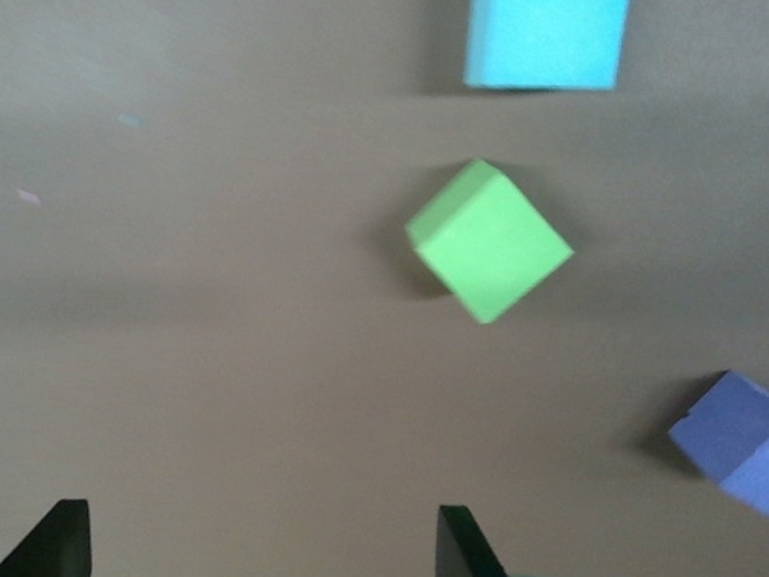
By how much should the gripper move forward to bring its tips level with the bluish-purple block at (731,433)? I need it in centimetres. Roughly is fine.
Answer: roughly 20 centimetres
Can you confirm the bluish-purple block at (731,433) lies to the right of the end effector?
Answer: yes
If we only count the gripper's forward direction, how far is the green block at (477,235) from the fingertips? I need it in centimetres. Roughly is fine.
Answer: roughly 16 centimetres
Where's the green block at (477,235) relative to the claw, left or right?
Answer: right
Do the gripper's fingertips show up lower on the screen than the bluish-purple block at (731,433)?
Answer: yes
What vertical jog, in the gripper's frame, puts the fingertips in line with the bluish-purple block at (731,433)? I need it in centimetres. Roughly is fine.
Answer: down 3 centimetres
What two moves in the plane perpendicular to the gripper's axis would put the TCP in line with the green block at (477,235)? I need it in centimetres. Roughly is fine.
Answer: right 10 centimetres and up 9 centimetres
